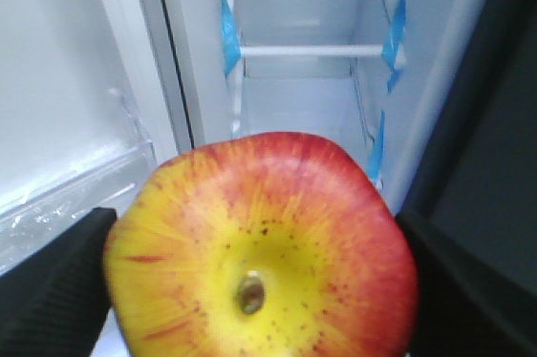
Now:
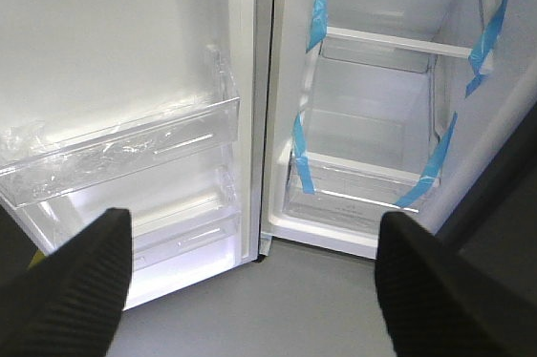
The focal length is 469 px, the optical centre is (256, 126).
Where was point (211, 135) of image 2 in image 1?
[133, 185]
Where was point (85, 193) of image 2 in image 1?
hidden
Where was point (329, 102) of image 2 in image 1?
[264, 121]
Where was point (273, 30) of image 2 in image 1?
[178, 61]
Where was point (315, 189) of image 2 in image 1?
hidden
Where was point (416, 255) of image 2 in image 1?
on the gripper
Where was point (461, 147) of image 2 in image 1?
[395, 142]
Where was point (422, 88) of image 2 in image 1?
[350, 92]
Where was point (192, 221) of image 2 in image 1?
hidden
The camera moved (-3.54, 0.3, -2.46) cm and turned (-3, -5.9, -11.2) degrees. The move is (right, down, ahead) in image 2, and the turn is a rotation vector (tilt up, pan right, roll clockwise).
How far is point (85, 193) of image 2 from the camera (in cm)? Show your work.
Same point in image 1: hidden, so can't triangulate
Estimated depth: about 65.8 cm
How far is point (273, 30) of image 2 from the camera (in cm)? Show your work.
Same point in image 1: (178, 61)
Lens distortion: small
Without the rotation = (178, 61) rotated by (3, 5.9, 11.2) degrees = (243, 27)
Parallax in x = 243 - 273 = -30 px
Pixels from centre = 243 - 256 = -13 px
Depth = (focal length * move right - pixels from centre * move ahead) / parallax = (469 * (-3.54) - (-13) * (-2.46)) / (-30) = (-1660.26 - 31.98) / (-30) = -1692.24 / (-30) = 56.4 cm
